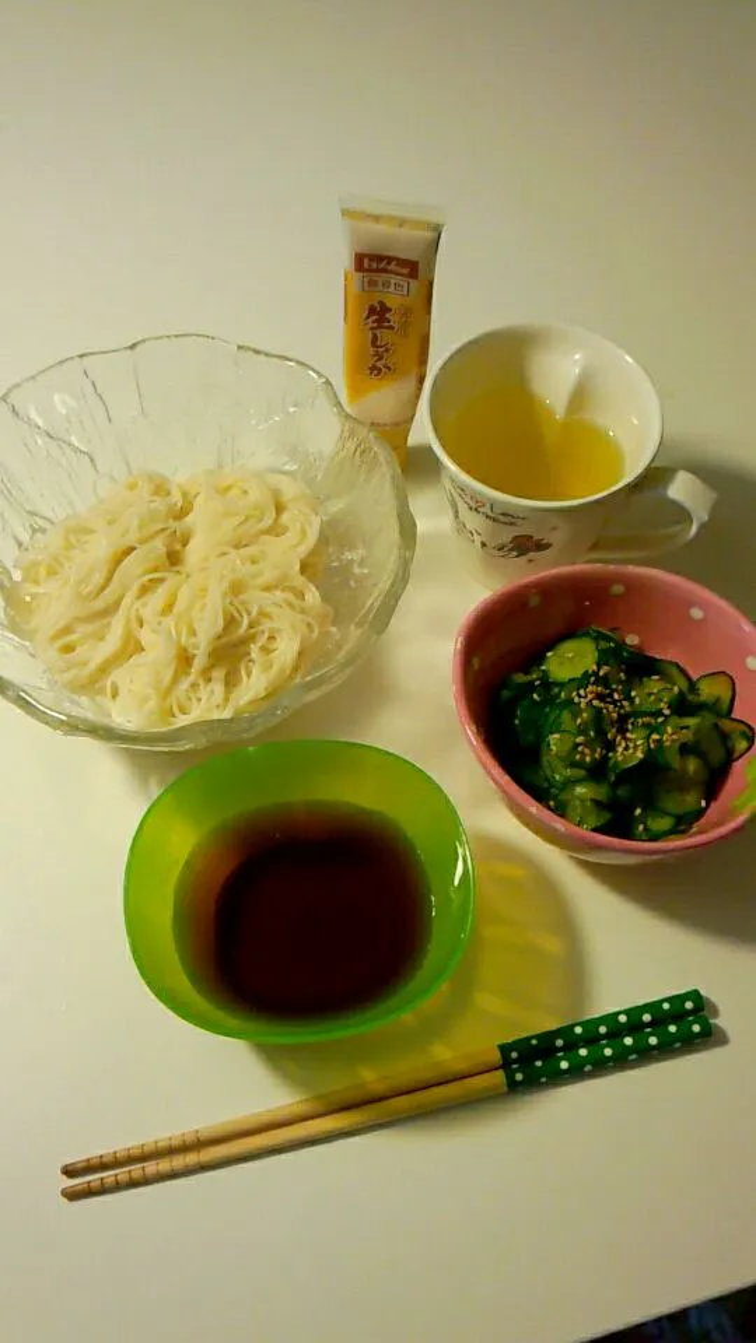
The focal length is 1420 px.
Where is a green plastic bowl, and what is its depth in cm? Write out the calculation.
Pixel: (266, 791)
Edges: (123, 900), (465, 841)
Apparent span = √((465 - 123)² + (900 - 841)²) = 347 px
True span ≈ 12.0 cm
Depth = focal length · true span / apparent span = 1420 · 12.0 / 347 = 49.1 cm
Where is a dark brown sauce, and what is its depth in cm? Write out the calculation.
Pixel: (303, 910)
Edges: (177, 932), (426, 890)
Apparent span = √((426 - 177)² + (932 - 890)²) = 253 px
True span ≈ 8.9 cm
Depth = focal length · true span / apparent span = 1420 · 8.9 / 253 = 50.0 cm
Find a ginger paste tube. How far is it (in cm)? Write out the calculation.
Pixel: (388, 311)
Edges: (391, 204), (399, 462)
Apparent span = √((399 - 391)² + (462 - 204)²) = 258 px
True span ≈ 9.6 cm
Depth = focal length · true span / apparent span = 1420 · 9.6 / 258 = 52.8 cm
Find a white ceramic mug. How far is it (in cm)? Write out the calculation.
Pixel: (577, 393)
Edges: (476, 337), (636, 558)
Apparent span = √((636 - 476)² + (558 - 337)²) = 273 px
True span ≈ 10.4 cm
Depth = focal length · true span / apparent span = 1420 · 10.4 / 273 = 54.1 cm
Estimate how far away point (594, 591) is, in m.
0.515
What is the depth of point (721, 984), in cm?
48.7
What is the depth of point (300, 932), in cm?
49.6
